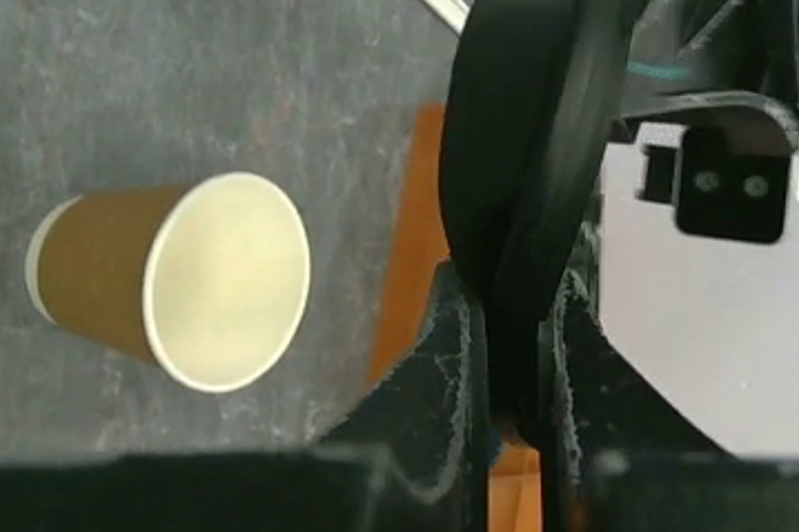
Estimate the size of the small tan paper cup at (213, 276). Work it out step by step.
Real size ≈ 11.1 cm
Opposite edges: (61, 205), (299, 317)
Size in the image = sqrt((299 - 61)^2 + (317 - 205)^2) = 263 px
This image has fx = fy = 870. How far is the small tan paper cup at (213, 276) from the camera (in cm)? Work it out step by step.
Depth = focal length * real size / size in the image = 870 * 11.1 / 263 = 36.7 cm
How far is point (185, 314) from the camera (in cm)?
34.1
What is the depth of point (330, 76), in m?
0.541
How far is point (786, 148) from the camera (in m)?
0.265
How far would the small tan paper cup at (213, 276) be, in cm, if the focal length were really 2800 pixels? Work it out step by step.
Depth = focal length * real size / size in the image = 2800 * 11.1 / 263 = 118.2 cm
